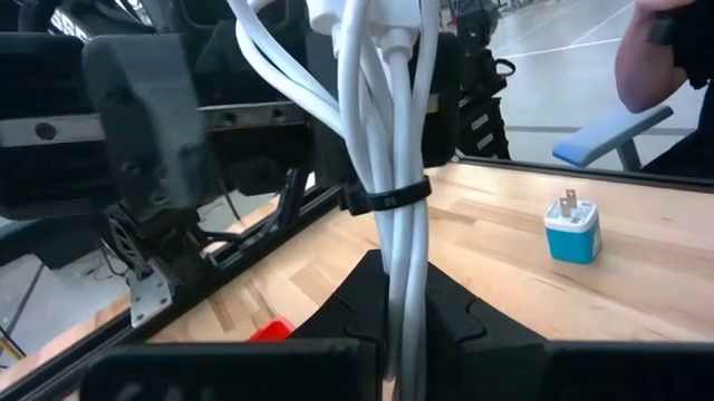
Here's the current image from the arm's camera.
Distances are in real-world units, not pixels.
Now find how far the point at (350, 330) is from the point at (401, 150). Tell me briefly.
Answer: My estimate is 38 mm.
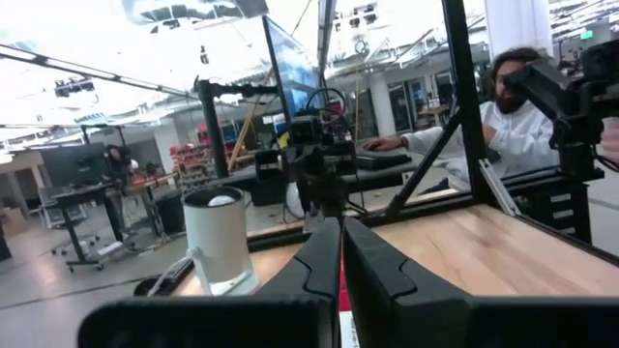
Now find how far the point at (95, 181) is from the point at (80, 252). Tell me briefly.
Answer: My estimate is 827 mm.
